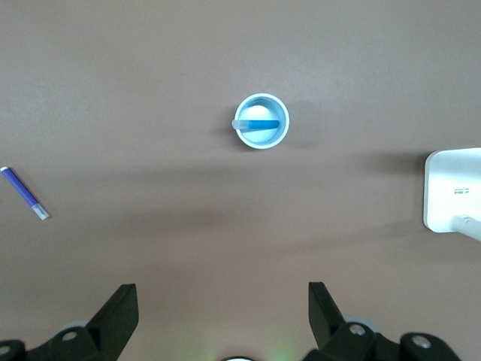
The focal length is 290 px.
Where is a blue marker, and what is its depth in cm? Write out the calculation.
Position in the image: (7, 172)
Opposite edges: (3, 167), (46, 218)
Apparent span = sqrt((46 - 3)**2 + (218 - 167)**2) = 67 px
Physical span ~ 13.3 cm
Distance = focal length * physical span / apparent span = 290 * 13.3 / 67 = 57.6 cm
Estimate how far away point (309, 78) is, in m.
0.557
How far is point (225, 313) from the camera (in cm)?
65.9
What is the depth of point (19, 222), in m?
0.628
